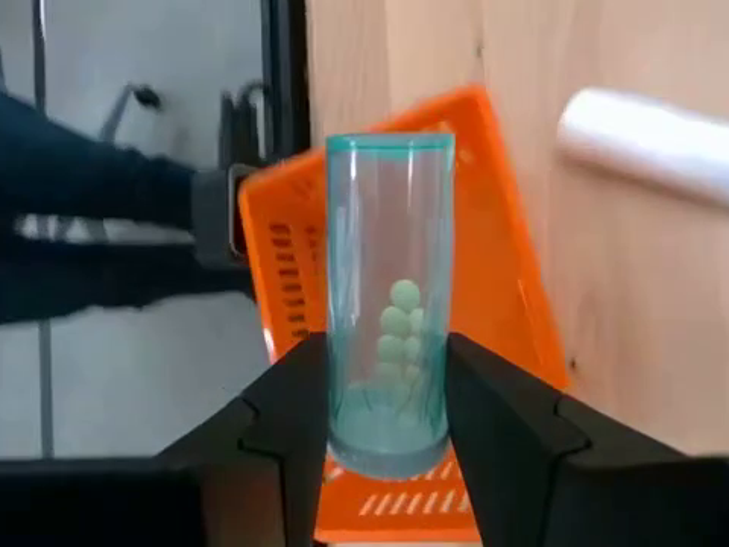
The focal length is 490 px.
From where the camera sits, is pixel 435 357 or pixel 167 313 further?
pixel 167 313

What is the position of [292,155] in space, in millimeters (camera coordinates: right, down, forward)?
(-40, -65, 271)

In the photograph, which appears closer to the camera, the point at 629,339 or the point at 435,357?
the point at 435,357

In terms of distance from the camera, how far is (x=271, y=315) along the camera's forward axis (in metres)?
0.211

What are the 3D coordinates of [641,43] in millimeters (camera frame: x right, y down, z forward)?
(110, -92, 200)

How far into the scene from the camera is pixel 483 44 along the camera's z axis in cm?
22.8

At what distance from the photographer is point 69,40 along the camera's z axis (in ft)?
5.543

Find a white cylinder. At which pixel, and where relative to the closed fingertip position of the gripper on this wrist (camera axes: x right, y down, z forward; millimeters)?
[690,148], offset (105, -61, 62)

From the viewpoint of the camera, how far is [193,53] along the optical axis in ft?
4.598

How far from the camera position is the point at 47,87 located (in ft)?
5.721

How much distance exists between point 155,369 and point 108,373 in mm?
212

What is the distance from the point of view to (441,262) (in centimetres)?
9.5

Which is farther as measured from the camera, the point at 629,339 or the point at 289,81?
the point at 289,81

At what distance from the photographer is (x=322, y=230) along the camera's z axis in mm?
250

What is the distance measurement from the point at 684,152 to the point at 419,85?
4.70 inches

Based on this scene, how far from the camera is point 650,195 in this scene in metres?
0.198

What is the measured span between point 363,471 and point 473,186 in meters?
0.156

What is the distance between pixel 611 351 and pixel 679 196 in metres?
0.066

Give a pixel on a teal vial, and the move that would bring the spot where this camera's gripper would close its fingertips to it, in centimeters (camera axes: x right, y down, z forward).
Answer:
(389,289), offset (-0.2, -1.6, -1.7)
